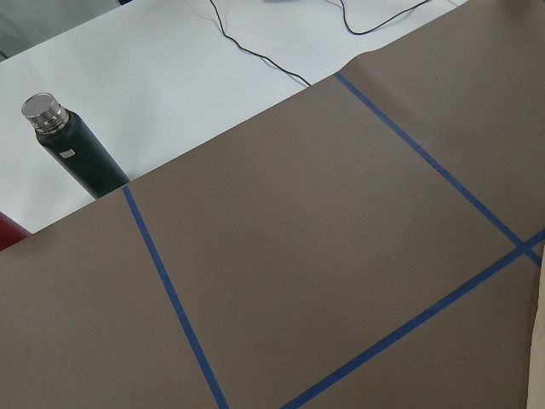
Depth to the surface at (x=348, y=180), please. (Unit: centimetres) The surface at (x=348, y=180) sits about 57.1 cm away.
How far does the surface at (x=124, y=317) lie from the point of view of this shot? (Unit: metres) Somewhere near 0.512 m.
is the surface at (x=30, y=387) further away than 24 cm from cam Yes
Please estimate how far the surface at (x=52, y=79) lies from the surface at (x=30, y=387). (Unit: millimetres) About 763 mm, straight-line.
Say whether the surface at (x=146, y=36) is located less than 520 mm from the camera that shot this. No
